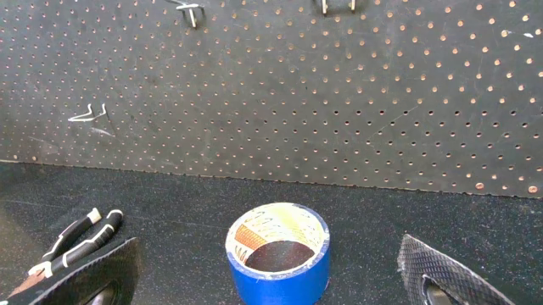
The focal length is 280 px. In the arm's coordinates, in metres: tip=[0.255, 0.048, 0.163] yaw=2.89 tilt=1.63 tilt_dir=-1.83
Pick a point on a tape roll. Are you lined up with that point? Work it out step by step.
Tape roll: at (279, 249)
Going straight down, the gripper lands: below the picture
Gap right in the picture ≈ -0.017 m
Gap up in the picture ≈ 0.140 m
Picture right, in the arm's axes = (cos(yaw), sin(yaw)) = (cos(2.89), sin(2.89)) = (-0.969, 0.249)
Picture up, in the arm's axes = (-sin(yaw), cos(yaw)) = (-0.249, -0.969)
Move = gap right × picture right + gap up × picture up = -0.017 × (-0.969, 0.249) + 0.140 × (-0.249, -0.969) = (-0.018, -0.140) m
New position = tip + move = (0.255, 0.048) + (-0.018, -0.140) = (0.237, -0.092) m
Length of the move = √((-0.018)² + (-0.140)²) = 0.141 m
Lined up (within 0.02 m)? 0.141 ≥ 0.02, so no
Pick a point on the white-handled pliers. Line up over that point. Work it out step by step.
White-handled pliers: at (82, 246)
Going straight down, the gripper lands: below the picture
Gap right in the picture ≈ -0.243 m
Gap up in the picture ≈ 0.133 m
Picture right, in the arm's axes = (cos(yaw), sin(yaw)) = (cos(2.89), sin(2.89)) = (-0.969, 0.249)
Picture up, in the arm's axes = (-sin(yaw), cos(yaw)) = (-0.249, -0.969)
Move = gap right × picture right + gap up × picture up = -0.243 × (-0.969, 0.249) + 0.133 × (-0.249, -0.969) = (0.202, -0.189) m
New position = tip + move = (0.255, 0.048) + (0.202, -0.189) = (0.457, -0.141) m
Length of the move = √(0.202² + (-0.189)²) = 0.277 m
Lined up to begin with (within 0.02 m)? 0.277 ≥ 0.02, so no
